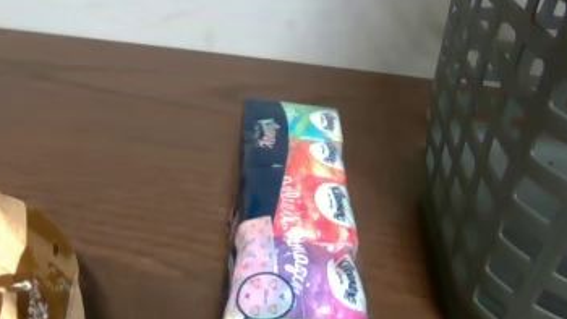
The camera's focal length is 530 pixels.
Input: Which one's further back, the spot at pixel (183, 41) or the spot at pixel (541, 31)?
Output: the spot at pixel (183, 41)
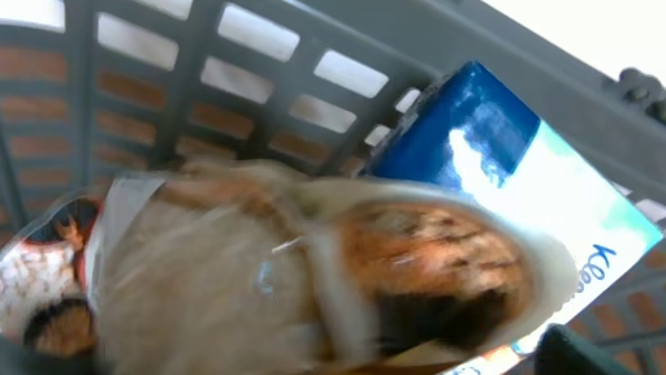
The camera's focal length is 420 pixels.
Input: Which one's further back, the spot at pixel (635, 328) or the spot at pixel (483, 22)?
Output: the spot at pixel (635, 328)
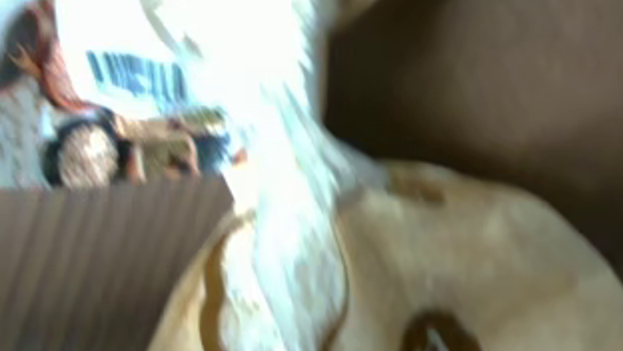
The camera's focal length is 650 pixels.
Input: Which one's further back, the spot at pixel (546, 154) or the spot at pixel (268, 42)?
Output: the spot at pixel (546, 154)
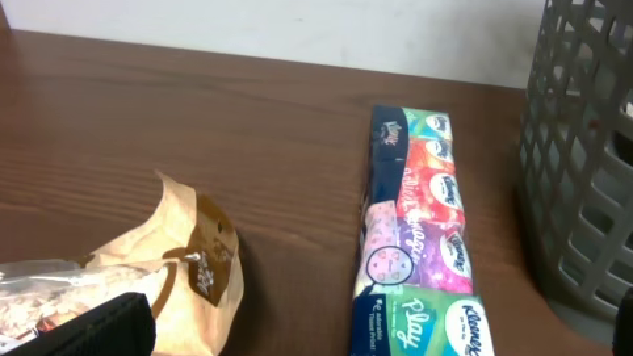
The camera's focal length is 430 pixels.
Input: Which one's further back, the spot at pixel (491, 3) or the spot at pixel (158, 8)?
Output: the spot at pixel (158, 8)
